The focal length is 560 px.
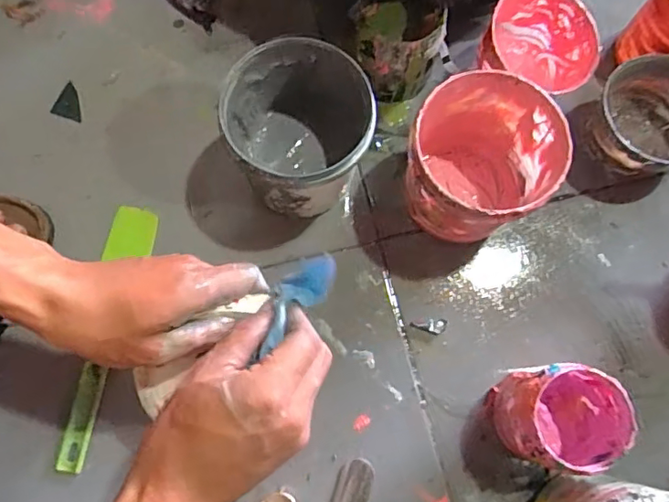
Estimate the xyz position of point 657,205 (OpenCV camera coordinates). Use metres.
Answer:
(0.327, -0.046, 0.567)

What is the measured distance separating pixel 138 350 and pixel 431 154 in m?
0.35

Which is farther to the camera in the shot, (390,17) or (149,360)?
(390,17)

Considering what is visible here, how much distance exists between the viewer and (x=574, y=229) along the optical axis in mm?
562

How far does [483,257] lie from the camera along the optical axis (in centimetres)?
55.5

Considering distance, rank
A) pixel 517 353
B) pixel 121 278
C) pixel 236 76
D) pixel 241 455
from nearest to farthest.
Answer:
1. pixel 241 455
2. pixel 121 278
3. pixel 236 76
4. pixel 517 353

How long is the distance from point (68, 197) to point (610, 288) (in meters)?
0.55

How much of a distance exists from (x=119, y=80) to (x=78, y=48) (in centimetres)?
5.8

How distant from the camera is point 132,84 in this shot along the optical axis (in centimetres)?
58.9

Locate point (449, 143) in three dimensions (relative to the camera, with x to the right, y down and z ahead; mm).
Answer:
(113, -106, 552)

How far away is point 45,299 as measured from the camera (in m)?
0.32

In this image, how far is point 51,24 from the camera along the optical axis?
23.58 inches

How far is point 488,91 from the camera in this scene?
0.49m

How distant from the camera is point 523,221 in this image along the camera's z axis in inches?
22.15

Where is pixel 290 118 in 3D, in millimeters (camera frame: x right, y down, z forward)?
(-44, -130, 549)

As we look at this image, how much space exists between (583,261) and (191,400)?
419 mm

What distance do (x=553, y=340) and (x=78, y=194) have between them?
1.607 feet

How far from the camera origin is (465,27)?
0.62 m

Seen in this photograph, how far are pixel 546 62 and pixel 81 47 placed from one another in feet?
1.62

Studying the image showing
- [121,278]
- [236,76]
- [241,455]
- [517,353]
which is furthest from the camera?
[517,353]

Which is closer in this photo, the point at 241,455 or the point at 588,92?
the point at 241,455

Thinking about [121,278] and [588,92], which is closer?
[121,278]

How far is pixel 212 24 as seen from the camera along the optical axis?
1.980 feet
